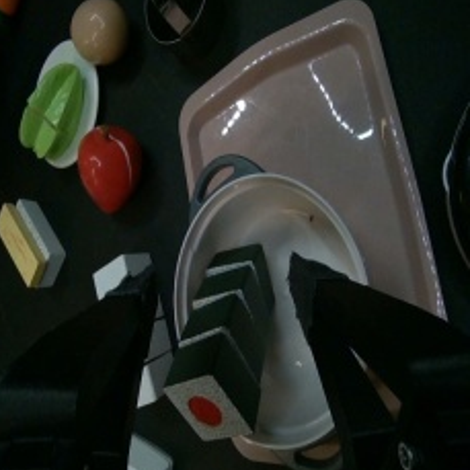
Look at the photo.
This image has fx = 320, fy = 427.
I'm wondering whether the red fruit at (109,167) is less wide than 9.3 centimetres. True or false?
True.

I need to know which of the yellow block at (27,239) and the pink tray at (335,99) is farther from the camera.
The yellow block.

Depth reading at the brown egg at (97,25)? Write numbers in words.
Twenty-eight centimetres.

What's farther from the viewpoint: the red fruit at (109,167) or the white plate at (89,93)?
The white plate.

